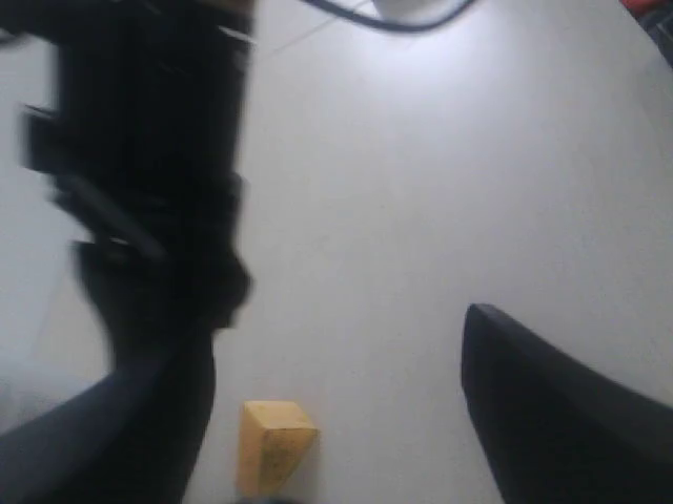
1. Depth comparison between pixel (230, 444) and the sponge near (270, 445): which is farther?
Pixel (230, 444).
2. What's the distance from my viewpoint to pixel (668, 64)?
Approx. 40.4cm.
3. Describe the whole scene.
A plain, pale grey surface fills most of the view, with a bright patch of reflected light near the top. Dark, blurry gripper parts take up the left side and the lower right corner, and a dark cable curves across the top. A small yellow-orange block sits near the bottom, left of centre.
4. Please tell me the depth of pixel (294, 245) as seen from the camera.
Approx. 50.0cm.
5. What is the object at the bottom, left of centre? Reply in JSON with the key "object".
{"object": "yellow-orange block"}
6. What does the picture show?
A close-up from a gripper's camera shows dark gripper parts above a pale surface with a small yellow-orange block on it.
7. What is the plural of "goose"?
Geese
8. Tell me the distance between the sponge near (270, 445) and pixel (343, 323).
Approx. 11.1cm.
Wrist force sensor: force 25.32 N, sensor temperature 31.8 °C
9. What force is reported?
The reported force is 25.32 N.
